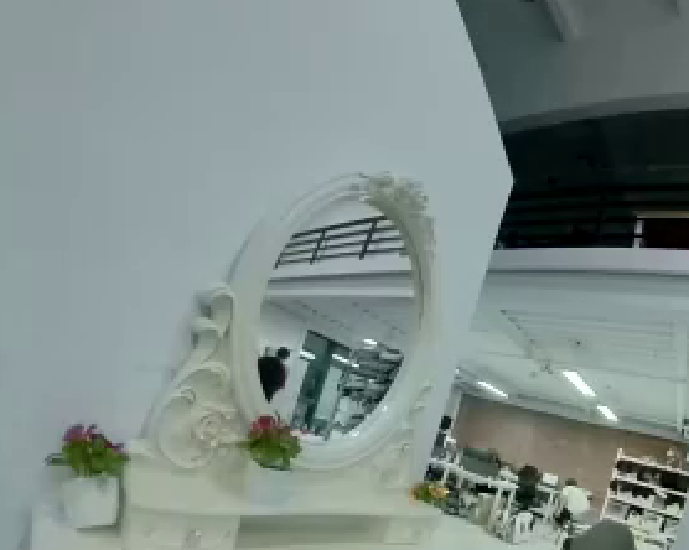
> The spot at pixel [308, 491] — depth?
Roughly 67.5 cm from the viewpoint.
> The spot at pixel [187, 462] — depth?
Roughly 58.2 cm from the viewpoint.
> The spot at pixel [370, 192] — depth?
Roughly 83.6 cm from the viewpoint.
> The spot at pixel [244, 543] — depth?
Roughly 54.7 cm from the viewpoint.
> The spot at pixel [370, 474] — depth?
Roughly 81.4 cm from the viewpoint.
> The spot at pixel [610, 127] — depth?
Roughly 356.4 cm from the viewpoint.
